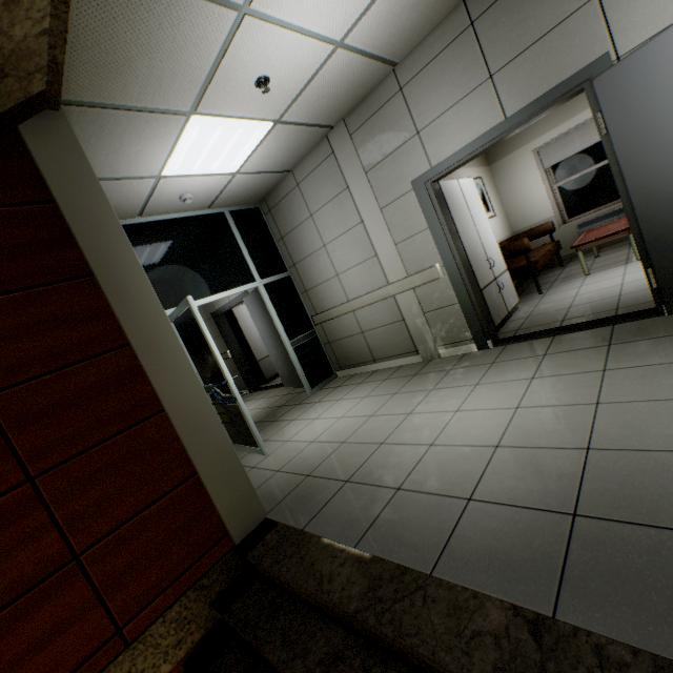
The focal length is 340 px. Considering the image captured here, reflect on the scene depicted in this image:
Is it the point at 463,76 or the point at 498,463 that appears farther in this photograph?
the point at 463,76

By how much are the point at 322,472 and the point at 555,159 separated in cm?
778

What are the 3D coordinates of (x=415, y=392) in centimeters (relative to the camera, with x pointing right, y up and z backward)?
(88, -62, -373)

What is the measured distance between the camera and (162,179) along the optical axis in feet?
12.3

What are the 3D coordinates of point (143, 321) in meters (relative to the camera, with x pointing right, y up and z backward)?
(-1.33, 0.11, -2.32)

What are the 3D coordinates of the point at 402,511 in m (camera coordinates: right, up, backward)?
(0.39, -1.05, -2.01)

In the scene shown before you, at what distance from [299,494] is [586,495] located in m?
1.93

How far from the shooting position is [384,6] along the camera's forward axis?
2.72 meters

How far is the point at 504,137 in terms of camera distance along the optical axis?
325 cm

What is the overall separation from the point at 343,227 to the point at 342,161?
2.76 feet

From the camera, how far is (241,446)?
14.2 ft

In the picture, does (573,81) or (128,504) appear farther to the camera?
(573,81)

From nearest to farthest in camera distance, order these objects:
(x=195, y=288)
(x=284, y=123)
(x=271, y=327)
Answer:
(x=284, y=123) < (x=195, y=288) < (x=271, y=327)

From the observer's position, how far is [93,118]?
254 centimetres

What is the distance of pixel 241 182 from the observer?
465cm

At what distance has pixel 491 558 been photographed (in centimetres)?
148

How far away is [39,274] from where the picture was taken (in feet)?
6.63

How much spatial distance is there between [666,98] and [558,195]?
219 inches

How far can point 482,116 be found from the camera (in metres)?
3.29

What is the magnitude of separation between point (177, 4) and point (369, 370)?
15.0 feet

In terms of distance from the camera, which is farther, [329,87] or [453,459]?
[329,87]

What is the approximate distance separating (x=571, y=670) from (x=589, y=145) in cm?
833

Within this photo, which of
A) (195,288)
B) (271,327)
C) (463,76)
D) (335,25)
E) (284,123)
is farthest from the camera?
(271,327)
